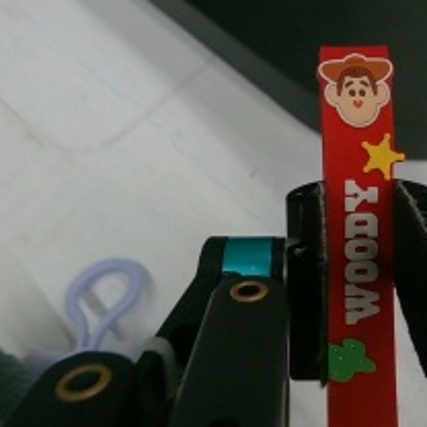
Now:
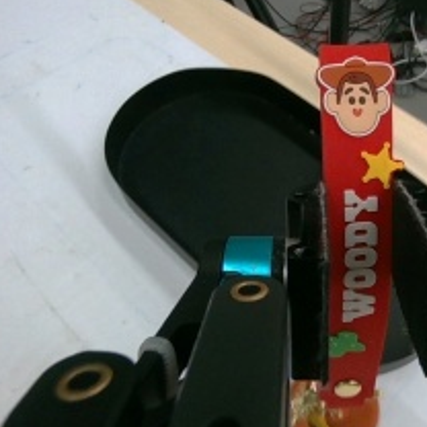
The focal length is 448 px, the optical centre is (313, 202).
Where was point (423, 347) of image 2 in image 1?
on the gripper
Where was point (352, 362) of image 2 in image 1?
moved
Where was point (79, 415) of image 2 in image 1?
on the gripper
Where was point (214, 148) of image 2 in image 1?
out of view
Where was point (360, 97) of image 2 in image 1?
moved
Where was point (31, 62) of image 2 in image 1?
out of view
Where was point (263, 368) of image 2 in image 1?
on the gripper
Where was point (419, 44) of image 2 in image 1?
out of view
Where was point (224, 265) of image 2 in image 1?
on the gripper
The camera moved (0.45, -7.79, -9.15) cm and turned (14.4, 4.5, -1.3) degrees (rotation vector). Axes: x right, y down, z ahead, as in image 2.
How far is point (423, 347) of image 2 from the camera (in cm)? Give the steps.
Match in image 1: it moves with the camera, so can't triangulate
Estimated depth ≈ 7.9 cm
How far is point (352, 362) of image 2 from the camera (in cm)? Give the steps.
Match in image 1: it moved, so can't triangulate
Estimated depth ≈ 12.5 cm
